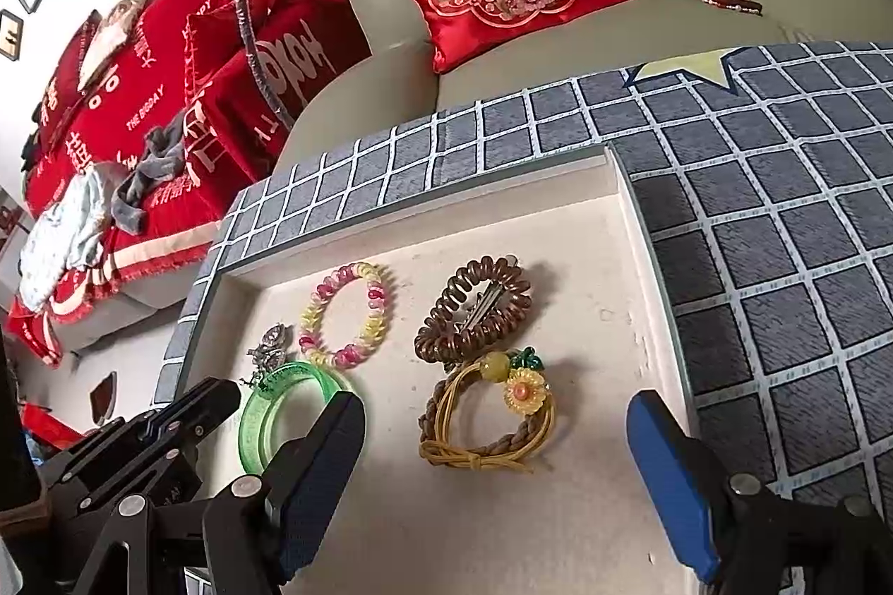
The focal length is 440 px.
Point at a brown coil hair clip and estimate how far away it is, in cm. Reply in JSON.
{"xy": [444, 341], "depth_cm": 19.4}
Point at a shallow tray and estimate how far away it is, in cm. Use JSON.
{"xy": [558, 555], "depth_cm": 14.0}
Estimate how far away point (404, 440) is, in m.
0.188
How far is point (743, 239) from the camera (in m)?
0.185
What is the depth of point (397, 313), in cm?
23.2
